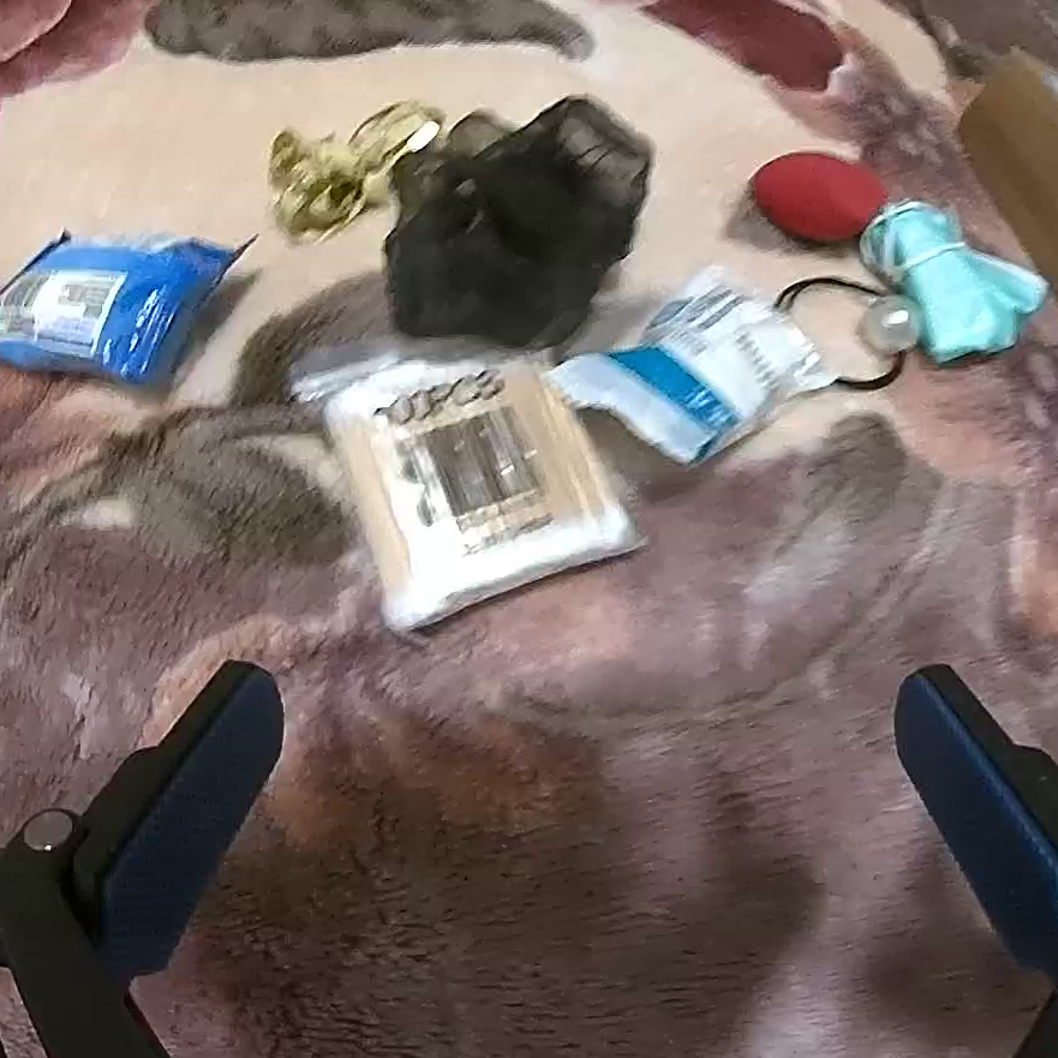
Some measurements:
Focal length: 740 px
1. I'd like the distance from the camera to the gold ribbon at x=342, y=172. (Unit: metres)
0.249 m or so.
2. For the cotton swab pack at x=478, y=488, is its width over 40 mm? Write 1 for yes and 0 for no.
1
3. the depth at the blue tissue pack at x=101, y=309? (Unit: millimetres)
About 196 mm from the camera.
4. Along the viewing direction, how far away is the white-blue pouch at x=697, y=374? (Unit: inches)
Looks like 8.4 in.
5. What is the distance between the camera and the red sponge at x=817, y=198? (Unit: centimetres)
Estimated at 28.4 cm.
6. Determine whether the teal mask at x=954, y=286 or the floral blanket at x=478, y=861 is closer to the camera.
The floral blanket.
